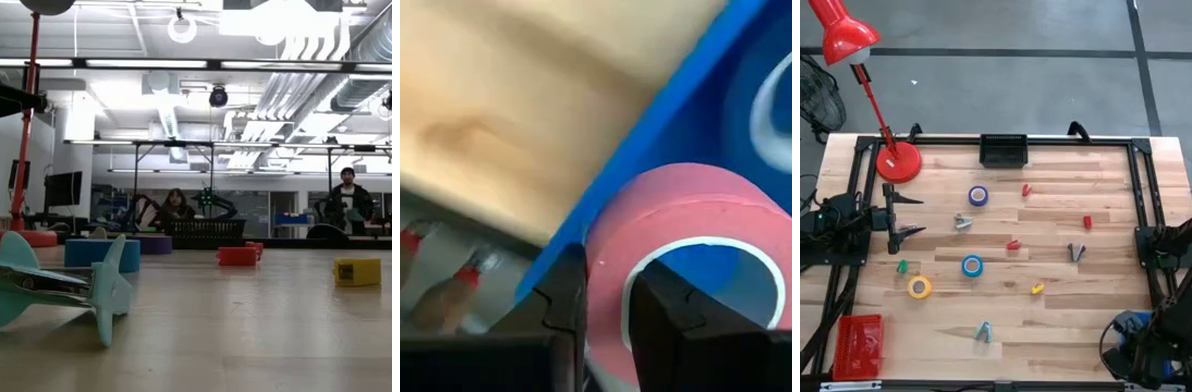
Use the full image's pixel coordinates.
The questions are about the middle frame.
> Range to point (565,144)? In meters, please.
Somewhere near 0.162 m.
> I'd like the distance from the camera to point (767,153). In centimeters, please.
About 14.4 cm.
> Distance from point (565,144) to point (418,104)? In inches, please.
I get 2.8 in.
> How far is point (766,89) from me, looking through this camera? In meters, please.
0.131 m from the camera.
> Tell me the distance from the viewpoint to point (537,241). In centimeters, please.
Somewhere near 19.4 cm.
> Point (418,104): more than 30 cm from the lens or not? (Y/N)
N
